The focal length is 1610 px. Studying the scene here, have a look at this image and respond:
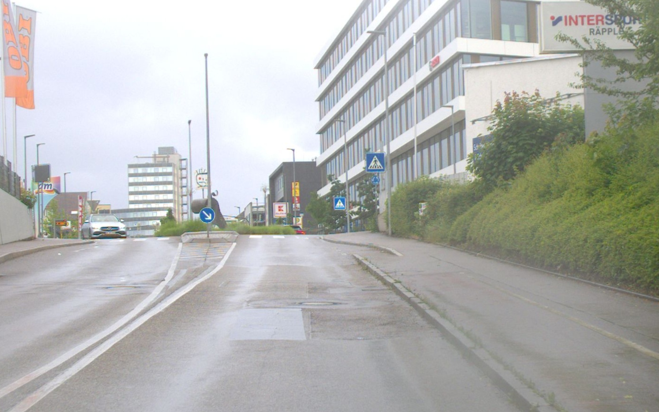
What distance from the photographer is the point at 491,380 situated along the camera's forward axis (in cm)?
1322

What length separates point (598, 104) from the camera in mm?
45598

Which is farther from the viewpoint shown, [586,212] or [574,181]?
[574,181]

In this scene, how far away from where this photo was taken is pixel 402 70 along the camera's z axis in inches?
2513

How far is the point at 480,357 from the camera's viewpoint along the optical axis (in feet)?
49.6

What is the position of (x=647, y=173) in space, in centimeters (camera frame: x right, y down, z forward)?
(538, -55, 2730)

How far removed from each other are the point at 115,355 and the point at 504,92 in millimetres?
40834

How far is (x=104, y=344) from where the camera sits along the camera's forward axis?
675 inches

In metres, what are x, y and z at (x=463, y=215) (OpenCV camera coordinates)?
(4.08, 0.28, 48.95)

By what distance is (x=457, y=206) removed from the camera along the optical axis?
170 feet

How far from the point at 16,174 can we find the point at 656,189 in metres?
40.3

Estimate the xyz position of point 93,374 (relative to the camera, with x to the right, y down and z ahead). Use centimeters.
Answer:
(-211, 149, 1438)

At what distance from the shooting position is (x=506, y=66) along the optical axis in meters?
55.6

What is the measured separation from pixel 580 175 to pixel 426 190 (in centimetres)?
2474

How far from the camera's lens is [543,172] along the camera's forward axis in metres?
37.2

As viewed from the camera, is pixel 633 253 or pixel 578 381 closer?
pixel 578 381

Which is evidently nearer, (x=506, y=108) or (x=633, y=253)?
(x=633, y=253)

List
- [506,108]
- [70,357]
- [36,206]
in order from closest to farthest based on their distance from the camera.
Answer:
[70,357] < [506,108] < [36,206]

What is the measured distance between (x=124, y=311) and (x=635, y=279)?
697 centimetres

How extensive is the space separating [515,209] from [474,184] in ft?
42.8

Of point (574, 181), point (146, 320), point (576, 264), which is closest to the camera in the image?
point (146, 320)

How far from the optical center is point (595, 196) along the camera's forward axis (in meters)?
28.9

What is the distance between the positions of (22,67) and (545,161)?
3526 centimetres
